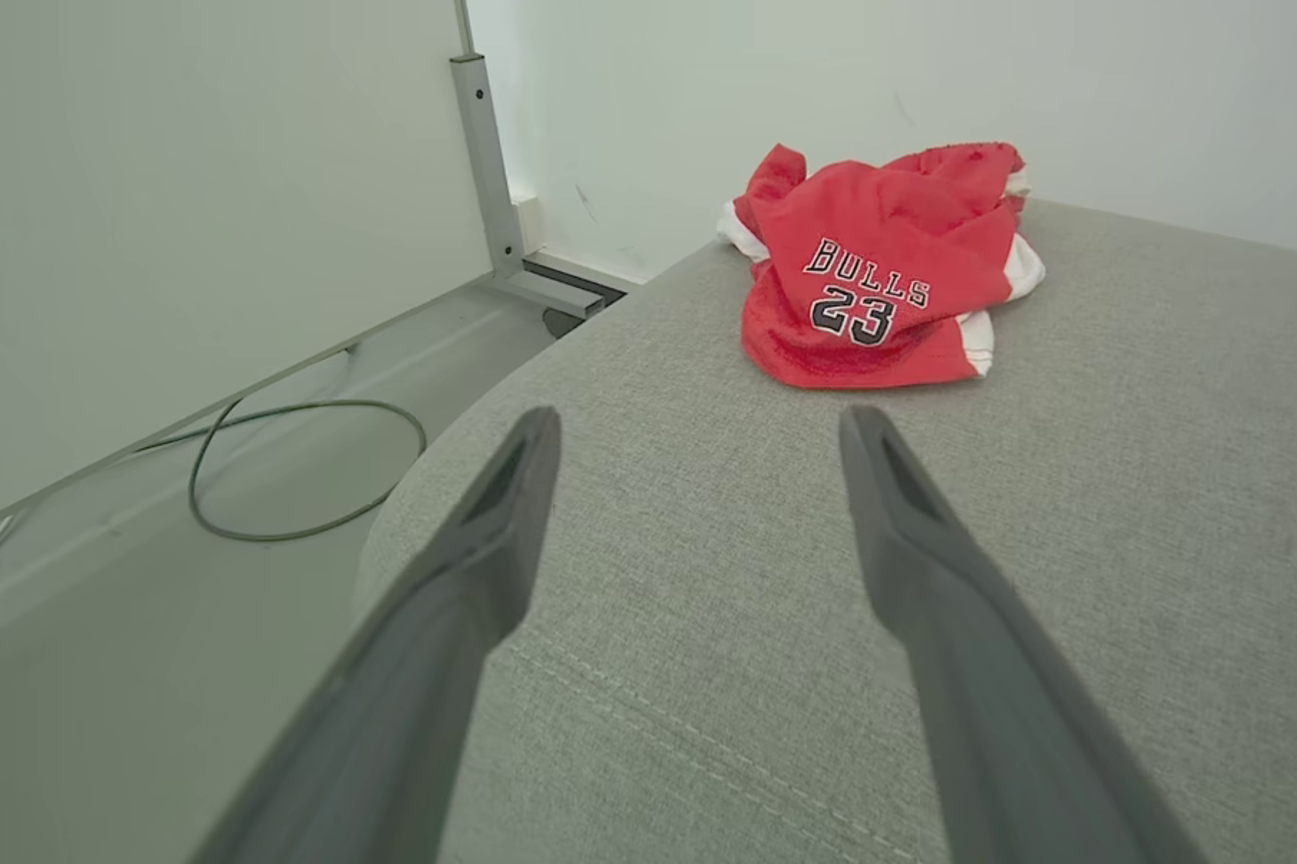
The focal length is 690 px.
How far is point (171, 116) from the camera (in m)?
0.64
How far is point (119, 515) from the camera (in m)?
0.76
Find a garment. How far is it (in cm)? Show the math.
Pixel: (884, 247)
Edges: (753, 268), (1043, 264)
Apparent size = sqrt((1043 - 753)**2 + (268 - 264)**2) = 290 px
True size ~ 15.7 cm
Distance = focal length * true size / apparent size = 690 * 15.7 / 290 = 37.4 cm
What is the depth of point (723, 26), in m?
0.76
